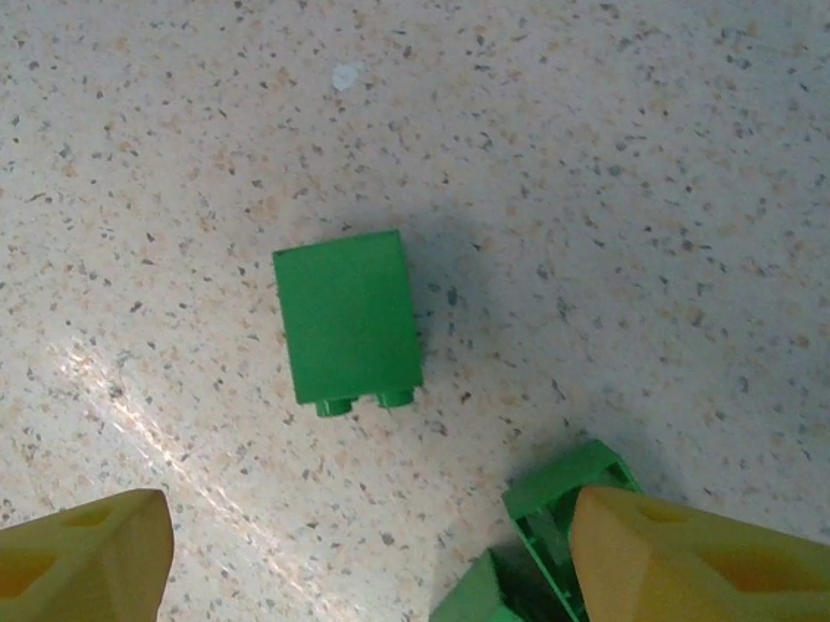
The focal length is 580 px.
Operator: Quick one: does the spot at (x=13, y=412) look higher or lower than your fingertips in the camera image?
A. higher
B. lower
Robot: A
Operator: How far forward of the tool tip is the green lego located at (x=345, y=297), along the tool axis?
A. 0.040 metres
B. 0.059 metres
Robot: B
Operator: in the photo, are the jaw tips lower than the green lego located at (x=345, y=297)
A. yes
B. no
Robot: A
